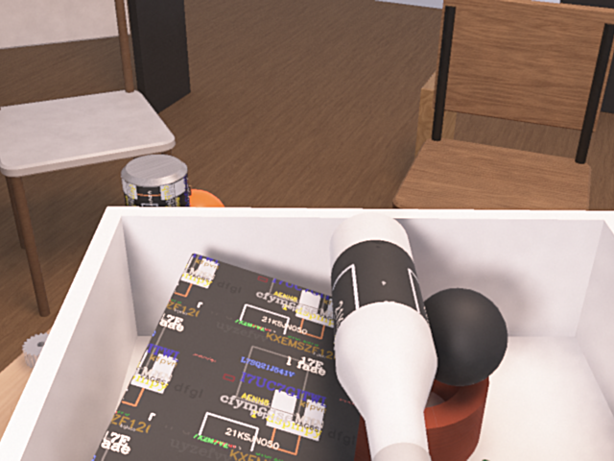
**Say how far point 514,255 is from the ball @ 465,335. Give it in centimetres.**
Around 14.1 centimetres

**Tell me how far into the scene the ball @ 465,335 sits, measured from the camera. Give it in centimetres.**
Around 47.7 centimetres

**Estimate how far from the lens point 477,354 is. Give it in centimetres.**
Around 47.8 centimetres

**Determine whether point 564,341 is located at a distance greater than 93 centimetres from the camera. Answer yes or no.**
No

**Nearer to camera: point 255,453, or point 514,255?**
Point 255,453

